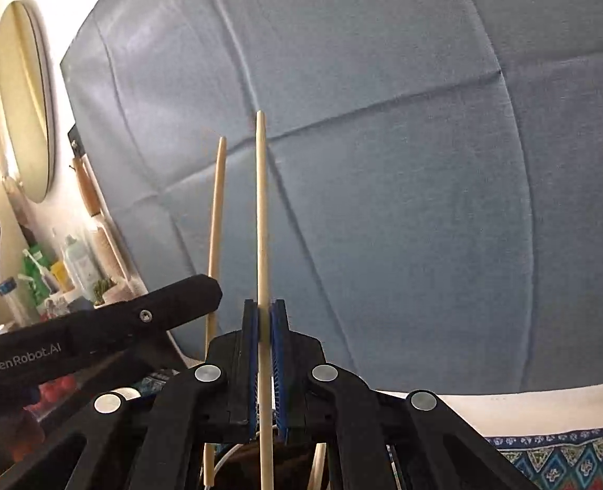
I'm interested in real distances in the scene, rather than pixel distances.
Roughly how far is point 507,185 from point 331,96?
14.8 centimetres

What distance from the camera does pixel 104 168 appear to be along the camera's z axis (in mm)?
442

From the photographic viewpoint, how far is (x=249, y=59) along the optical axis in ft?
0.811

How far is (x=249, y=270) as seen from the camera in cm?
36.4

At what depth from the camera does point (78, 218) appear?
0.559 metres

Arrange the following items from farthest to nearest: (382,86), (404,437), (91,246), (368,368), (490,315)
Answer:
(91,246)
(368,368)
(490,315)
(382,86)
(404,437)

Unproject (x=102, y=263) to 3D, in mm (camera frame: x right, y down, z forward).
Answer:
(-386, 40, 545)

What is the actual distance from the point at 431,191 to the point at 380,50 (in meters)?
0.110

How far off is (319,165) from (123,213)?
366 millimetres

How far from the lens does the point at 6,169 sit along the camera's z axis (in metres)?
0.747

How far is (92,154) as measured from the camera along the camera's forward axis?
44.6 centimetres

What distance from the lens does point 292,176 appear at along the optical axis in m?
0.279

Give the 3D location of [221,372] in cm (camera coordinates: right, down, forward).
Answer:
(-2.0, 3.4, 7.9)

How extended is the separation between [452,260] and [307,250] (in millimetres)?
135

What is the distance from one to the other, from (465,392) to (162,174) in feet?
1.446

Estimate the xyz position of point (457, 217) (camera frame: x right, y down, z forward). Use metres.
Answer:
(0.119, -0.020, 0.224)

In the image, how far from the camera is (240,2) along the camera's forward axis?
22.3 centimetres

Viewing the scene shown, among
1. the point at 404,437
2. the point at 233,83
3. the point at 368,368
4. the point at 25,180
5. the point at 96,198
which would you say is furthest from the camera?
the point at 25,180

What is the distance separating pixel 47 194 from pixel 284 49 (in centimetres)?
74.9

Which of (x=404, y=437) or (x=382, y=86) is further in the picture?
(x=382, y=86)

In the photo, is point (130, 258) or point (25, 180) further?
point (25, 180)

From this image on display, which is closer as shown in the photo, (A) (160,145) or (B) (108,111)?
(A) (160,145)

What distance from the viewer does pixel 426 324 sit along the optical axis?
280 mm
